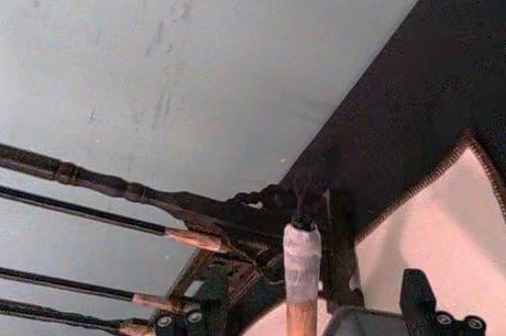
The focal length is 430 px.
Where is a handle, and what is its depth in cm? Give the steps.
Position in the image: (299, 316)
Edges: (286, 295), (317, 295)
Size in pixels = 317 - 286 = 31 px
True size ≈ 1.2 cm
Depth = focal length * true size / size in pixels = 430 * 1.2 / 31 = 16.6 cm
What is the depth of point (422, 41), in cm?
32.5
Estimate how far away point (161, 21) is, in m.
0.365
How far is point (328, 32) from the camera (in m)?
0.378
